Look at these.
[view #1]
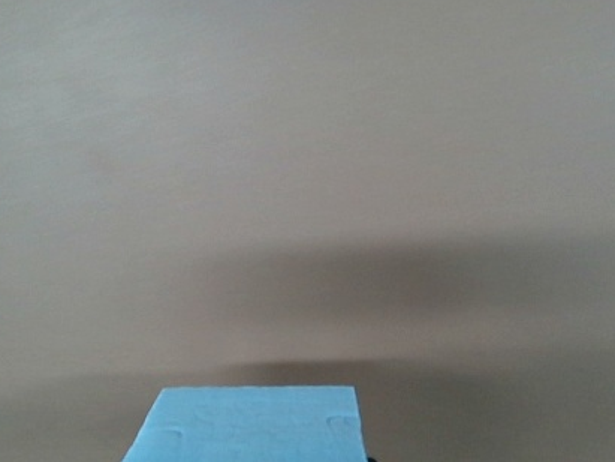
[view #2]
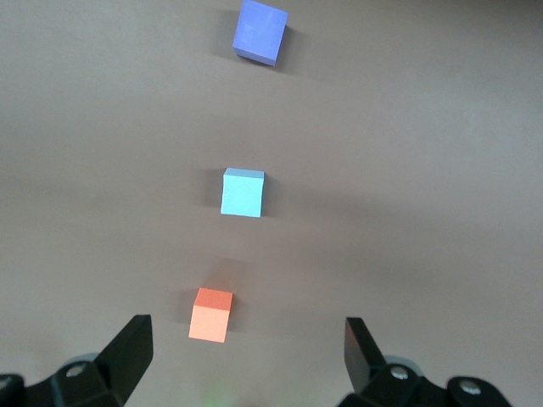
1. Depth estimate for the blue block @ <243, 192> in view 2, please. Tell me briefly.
The blue block @ <243, 192> in view 2 sits about 0.478 m away.
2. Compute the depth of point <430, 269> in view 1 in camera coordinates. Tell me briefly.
Roughly 0.241 m from the viewpoint.
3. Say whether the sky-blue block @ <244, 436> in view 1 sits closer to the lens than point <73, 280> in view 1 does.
Yep.
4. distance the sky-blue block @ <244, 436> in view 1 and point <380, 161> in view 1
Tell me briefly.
Estimated: 0.131 m.
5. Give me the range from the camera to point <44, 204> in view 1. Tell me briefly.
About 0.231 m from the camera.
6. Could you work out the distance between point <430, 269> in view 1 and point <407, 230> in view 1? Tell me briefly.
Looks like 0.019 m.
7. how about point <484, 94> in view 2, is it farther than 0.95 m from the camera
Nope.
